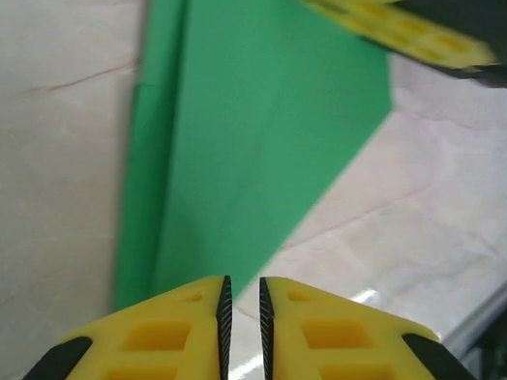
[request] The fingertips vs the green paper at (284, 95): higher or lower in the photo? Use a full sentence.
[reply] In the photo, the fingertips appear lower than the green paper at (284, 95).
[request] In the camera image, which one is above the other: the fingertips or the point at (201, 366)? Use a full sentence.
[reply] The fingertips appear above the point at (201, 366) in the camera image.
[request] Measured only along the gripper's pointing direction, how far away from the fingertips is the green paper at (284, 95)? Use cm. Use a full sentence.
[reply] Measured along the approach axis, the fingertips are short of the green paper at (284, 95) by 5 cm.
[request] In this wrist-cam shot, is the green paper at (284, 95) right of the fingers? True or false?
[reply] True
